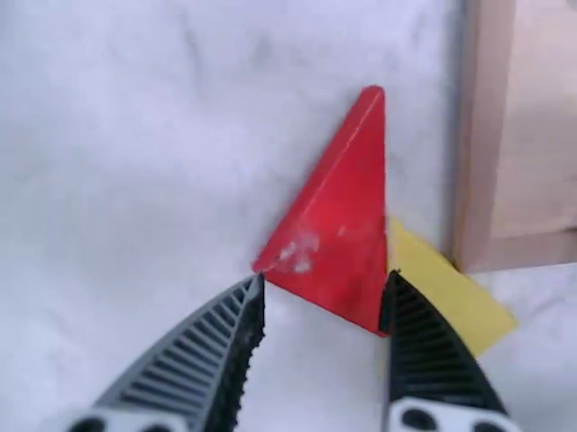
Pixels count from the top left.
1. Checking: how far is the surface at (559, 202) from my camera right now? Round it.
14 cm
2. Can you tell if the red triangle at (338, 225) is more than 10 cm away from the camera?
yes
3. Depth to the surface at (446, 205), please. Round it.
15 cm
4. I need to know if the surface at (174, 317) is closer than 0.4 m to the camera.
yes
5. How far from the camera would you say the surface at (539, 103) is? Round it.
13 cm
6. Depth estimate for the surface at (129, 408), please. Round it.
8 cm
